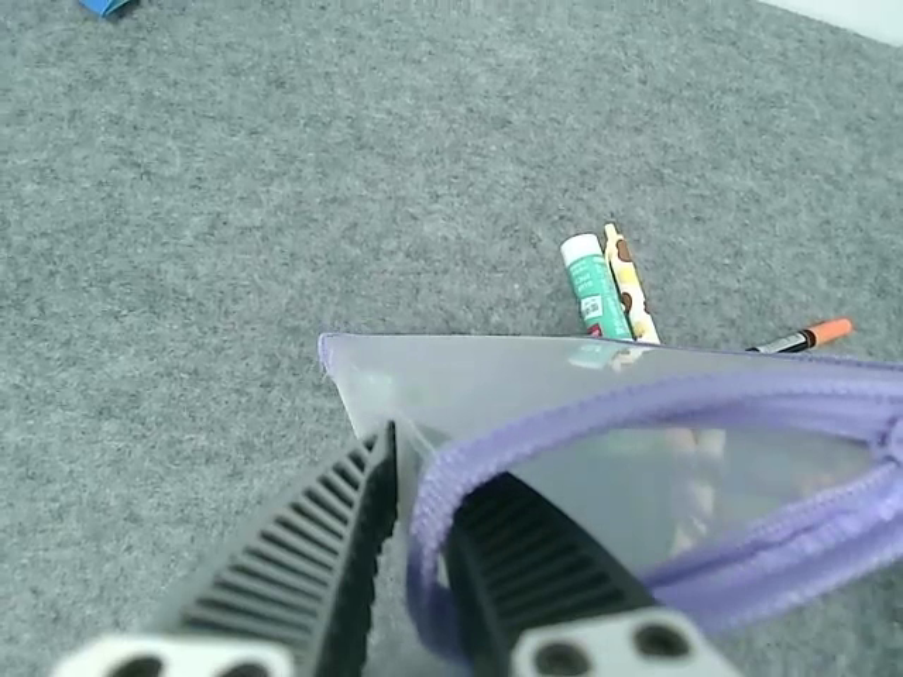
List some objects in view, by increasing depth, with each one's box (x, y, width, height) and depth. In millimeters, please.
1. green glue stick: [560, 234, 74, 106]; 324 mm
2. orange marker: [748, 317, 106, 37]; 341 mm
3. yellow patterned pen: [604, 223, 56, 121]; 344 mm

